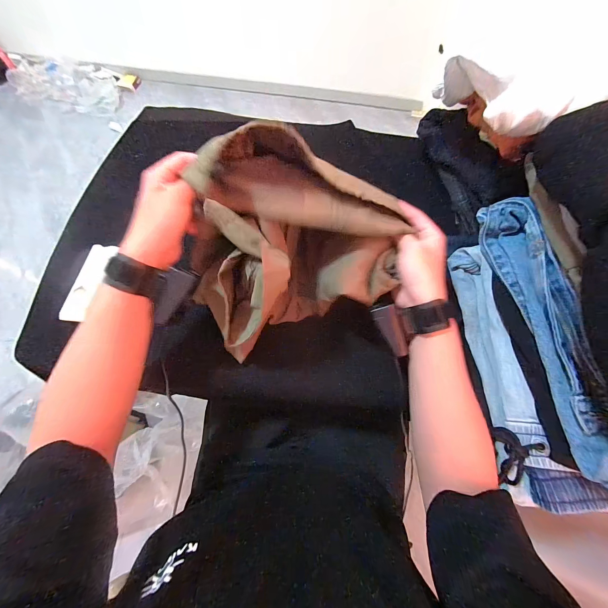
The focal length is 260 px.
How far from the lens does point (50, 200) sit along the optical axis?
1548 millimetres

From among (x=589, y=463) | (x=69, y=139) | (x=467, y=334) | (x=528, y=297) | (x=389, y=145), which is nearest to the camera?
(x=589, y=463)

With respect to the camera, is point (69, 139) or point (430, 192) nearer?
point (430, 192)

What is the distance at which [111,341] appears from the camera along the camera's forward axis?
0.285m

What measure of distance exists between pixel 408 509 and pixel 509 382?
0.665 feet

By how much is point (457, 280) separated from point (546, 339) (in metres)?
0.141

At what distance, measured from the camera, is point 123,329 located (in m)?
0.289

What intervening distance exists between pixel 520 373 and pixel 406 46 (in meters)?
2.112

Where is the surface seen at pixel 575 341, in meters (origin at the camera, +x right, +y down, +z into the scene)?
(0.291, 0.040, 0.284)

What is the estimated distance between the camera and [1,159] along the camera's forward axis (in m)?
1.288

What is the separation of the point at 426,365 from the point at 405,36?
2128 mm

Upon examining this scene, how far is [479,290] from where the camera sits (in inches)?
15.02

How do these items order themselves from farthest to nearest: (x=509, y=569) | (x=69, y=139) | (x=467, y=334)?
(x=69, y=139) → (x=467, y=334) → (x=509, y=569)

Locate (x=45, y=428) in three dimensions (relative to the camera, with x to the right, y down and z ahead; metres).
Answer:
(-0.264, 0.127, 0.271)

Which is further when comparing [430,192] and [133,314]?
[430,192]

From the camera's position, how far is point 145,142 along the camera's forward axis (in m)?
0.597

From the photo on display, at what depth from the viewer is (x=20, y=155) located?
1.362 m

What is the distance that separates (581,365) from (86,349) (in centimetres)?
52.0

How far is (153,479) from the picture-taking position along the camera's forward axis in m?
0.802

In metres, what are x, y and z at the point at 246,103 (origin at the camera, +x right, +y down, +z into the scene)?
(-0.433, -1.501, 1.980)

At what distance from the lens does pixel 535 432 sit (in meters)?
0.304

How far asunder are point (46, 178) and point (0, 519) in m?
1.996

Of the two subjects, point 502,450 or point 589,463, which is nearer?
point 589,463
